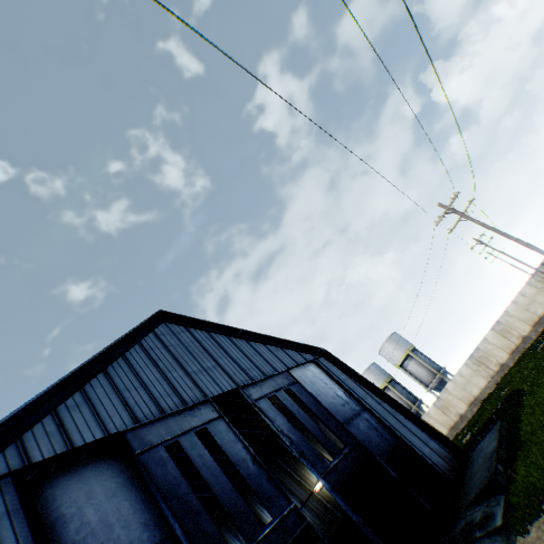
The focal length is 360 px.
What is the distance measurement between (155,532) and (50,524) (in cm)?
306

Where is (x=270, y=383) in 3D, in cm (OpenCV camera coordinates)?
(-14, 626, 2054)

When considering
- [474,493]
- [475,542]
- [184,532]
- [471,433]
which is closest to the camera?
[184,532]

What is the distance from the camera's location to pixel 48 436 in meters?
11.7

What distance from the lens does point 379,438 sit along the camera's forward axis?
70.8 ft

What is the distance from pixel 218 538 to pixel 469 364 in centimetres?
3853

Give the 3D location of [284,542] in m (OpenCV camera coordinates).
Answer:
(0.36, 9.15, 12.79)

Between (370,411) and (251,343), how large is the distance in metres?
8.52

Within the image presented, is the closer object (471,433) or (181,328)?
(181,328)

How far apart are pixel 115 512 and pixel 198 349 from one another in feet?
30.6

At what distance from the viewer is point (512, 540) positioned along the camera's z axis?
13189mm

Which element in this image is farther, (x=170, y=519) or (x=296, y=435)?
(x=296, y=435)

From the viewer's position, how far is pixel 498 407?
1216 inches

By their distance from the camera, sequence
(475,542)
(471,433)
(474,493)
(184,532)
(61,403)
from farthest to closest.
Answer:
(471,433)
(474,493)
(475,542)
(61,403)
(184,532)

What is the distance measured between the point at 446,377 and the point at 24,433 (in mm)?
50252

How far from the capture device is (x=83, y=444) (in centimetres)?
1214

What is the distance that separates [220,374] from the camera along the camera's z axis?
19199 mm

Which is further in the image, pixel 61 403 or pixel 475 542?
pixel 475 542

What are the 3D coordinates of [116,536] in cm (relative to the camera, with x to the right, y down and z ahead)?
(-461, 779, 1086)

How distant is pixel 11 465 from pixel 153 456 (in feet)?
14.1

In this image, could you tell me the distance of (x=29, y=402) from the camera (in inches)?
471

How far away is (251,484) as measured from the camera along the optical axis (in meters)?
14.1

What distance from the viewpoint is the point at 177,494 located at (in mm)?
12221
